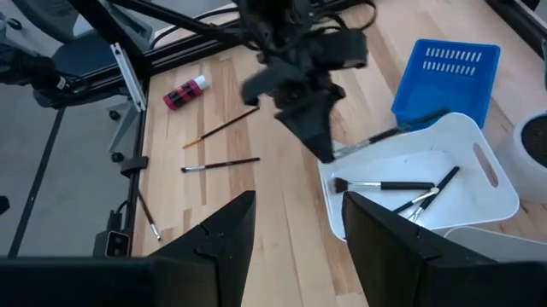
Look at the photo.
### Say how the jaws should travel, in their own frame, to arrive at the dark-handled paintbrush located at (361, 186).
It's 0.117 m to the right, 0.128 m down and 0.266 m forward in the gripper's frame.

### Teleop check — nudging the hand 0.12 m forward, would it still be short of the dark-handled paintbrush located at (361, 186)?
Yes

